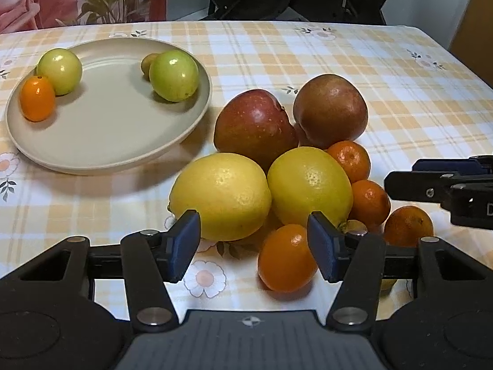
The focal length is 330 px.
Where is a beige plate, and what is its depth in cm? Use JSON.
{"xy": [109, 125], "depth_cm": 27.7}
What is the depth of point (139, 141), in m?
0.270
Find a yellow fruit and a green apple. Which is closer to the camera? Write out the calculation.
Yellow fruit: at (226, 186), depth: about 19.3 cm
Green apple: at (59, 65), depth: about 27.4 cm
Depths: 19.3 < 27.4
Answer: yellow fruit
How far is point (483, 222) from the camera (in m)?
0.124
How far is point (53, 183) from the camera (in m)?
0.228
